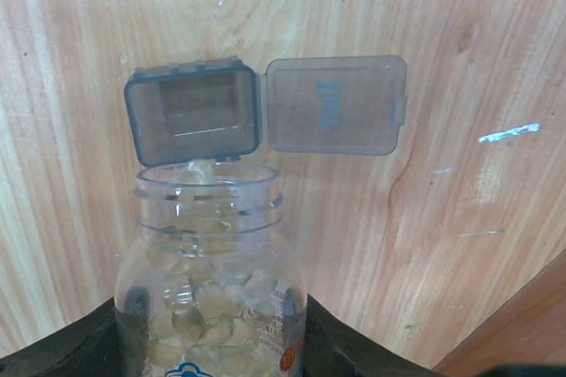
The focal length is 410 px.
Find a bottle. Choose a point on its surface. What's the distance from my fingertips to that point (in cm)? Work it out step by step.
Where the fingertips would meet: at (216, 295), depth ~ 14.9 cm
Bottle: at (212, 296), depth ~ 9.3 cm
Ahead = object depth - fingertip depth = 9.3 - 14.9 = -5.6 cm
Right of the fingertips ~ 0.2 cm
Down from the fingertips ~ -0.7 cm
Total distance = sqrt(ahead**2 + right**2 + down**2) = sqrt((-5.6)**2 + 0.2**2 + (-0.7)**2) = 5.6 cm
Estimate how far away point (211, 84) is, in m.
0.125
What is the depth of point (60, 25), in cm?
12.3
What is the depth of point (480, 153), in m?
0.171
